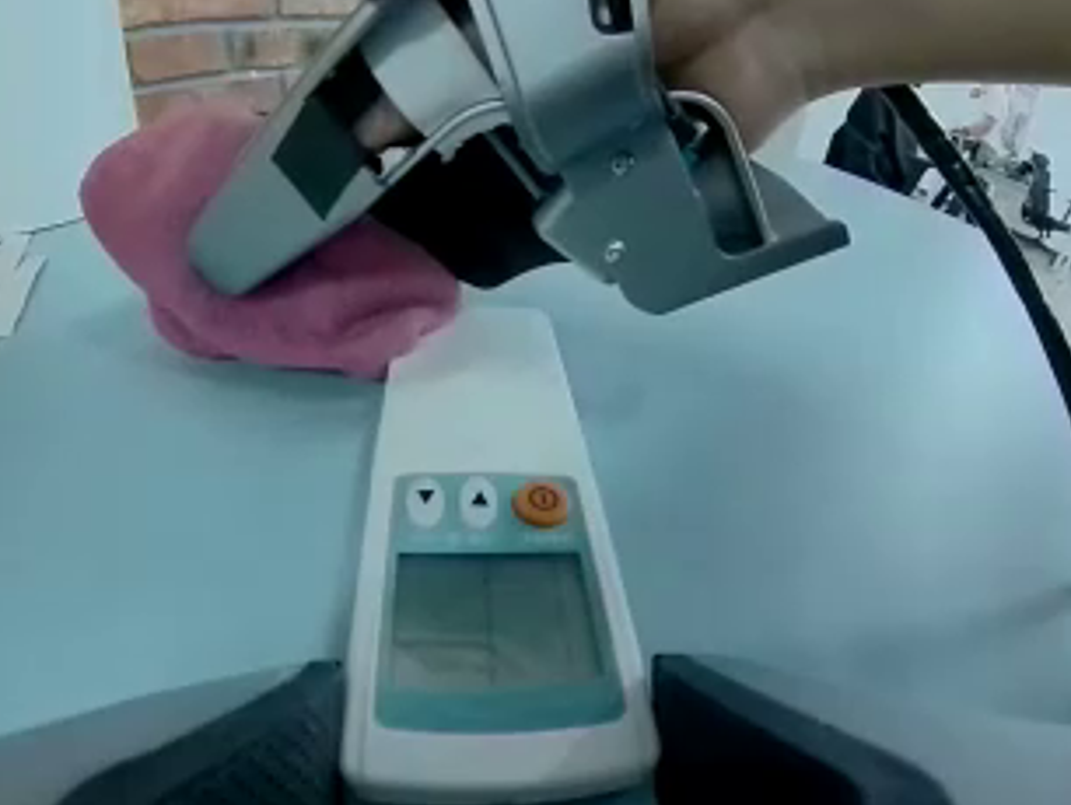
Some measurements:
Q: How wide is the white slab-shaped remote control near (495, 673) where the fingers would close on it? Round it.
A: Roughly 5 centimeters
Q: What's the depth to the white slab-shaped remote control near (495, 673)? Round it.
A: Roughly 9 centimeters
